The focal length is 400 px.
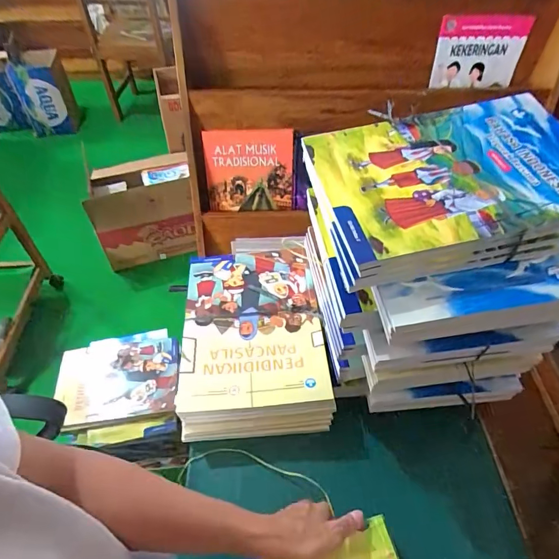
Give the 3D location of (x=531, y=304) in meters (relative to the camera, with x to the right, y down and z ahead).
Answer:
(0.235, 0.023, 0.374)

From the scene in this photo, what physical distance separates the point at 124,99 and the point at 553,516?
110.78 inches

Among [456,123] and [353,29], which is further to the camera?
[353,29]

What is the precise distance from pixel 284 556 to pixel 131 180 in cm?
166.5

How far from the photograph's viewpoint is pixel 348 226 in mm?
397

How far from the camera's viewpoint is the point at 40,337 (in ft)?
5.220

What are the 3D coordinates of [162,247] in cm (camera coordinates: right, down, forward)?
(-49.4, -13.6, 170.7)

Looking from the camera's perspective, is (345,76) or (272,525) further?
(345,76)

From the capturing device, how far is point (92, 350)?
3.478 feet

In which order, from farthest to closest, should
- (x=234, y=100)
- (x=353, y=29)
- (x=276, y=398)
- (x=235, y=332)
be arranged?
1. (x=234, y=100)
2. (x=353, y=29)
3. (x=235, y=332)
4. (x=276, y=398)

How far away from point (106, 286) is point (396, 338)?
5.064 feet

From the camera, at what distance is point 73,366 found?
101.9cm

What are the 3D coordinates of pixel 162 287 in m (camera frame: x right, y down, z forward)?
(-0.493, 0.033, 1.696)

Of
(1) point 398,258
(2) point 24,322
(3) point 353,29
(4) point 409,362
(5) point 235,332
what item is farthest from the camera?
(2) point 24,322

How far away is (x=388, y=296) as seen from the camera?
38.4 cm

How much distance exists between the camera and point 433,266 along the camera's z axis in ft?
1.273

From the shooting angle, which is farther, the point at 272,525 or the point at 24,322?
the point at 24,322

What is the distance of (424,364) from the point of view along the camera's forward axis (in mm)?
457

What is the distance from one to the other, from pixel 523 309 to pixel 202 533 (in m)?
0.366

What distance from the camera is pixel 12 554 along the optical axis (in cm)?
22.2

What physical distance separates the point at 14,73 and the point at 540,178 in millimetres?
2616

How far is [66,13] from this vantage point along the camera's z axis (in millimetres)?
2213

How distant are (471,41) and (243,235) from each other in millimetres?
672
